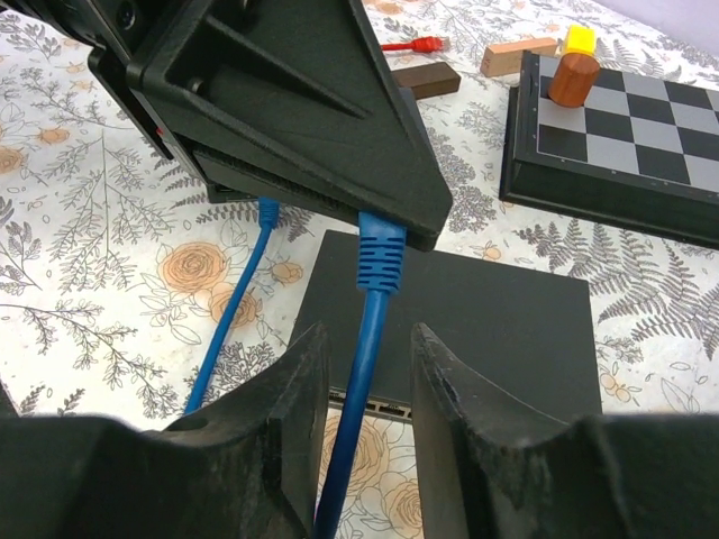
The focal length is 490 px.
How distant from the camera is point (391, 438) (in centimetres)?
24.3

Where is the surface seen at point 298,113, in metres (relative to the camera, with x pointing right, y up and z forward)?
(-0.016, 0.041, 0.130)

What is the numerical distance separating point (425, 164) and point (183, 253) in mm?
219

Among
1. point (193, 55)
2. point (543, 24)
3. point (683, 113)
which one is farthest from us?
point (543, 24)

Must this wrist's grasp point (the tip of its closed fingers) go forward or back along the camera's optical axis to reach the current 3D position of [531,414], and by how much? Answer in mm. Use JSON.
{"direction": "back", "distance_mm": 69}

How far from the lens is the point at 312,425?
0.105 meters

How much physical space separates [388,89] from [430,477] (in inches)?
3.86

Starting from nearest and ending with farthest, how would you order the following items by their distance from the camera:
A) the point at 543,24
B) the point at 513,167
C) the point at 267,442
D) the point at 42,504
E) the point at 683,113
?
the point at 42,504 < the point at 267,442 < the point at 513,167 < the point at 683,113 < the point at 543,24

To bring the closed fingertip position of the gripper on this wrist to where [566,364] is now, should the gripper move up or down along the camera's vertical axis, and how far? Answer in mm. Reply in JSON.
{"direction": "down", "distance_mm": 29}

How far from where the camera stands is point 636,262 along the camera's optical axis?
0.328 m

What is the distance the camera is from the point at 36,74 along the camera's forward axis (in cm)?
41.5

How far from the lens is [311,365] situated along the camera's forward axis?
10.7cm

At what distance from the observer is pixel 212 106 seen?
0.384 feet

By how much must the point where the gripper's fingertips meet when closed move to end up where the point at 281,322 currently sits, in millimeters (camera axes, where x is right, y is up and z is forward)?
(-47, -11, 131)

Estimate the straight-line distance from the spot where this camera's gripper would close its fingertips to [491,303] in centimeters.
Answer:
13.7

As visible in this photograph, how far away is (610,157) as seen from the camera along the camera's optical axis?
33.8 cm

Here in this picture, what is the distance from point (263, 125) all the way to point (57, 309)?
0.707 ft

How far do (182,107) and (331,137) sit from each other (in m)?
0.037

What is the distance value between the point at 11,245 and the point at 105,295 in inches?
2.98

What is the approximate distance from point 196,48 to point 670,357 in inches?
11.73

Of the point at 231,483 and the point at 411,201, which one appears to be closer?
the point at 231,483

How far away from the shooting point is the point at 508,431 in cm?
6.9

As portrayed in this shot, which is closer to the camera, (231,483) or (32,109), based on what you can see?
(231,483)

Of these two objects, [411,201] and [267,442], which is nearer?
[267,442]

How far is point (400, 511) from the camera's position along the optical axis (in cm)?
22.2

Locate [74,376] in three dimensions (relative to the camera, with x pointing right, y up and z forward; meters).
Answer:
(-0.147, -0.056, 0.252)

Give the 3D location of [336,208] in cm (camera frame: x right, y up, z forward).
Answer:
(-0.6, 1.8, 14.0)
